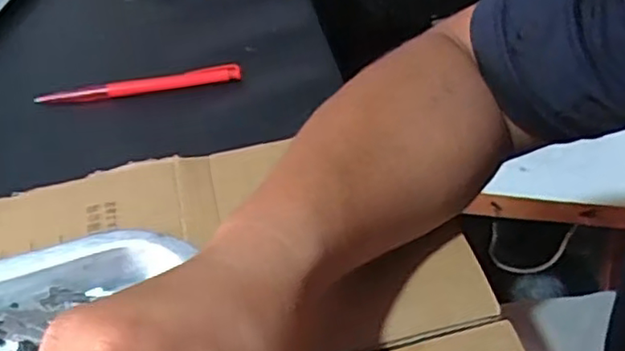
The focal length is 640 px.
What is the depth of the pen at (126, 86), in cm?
45.9
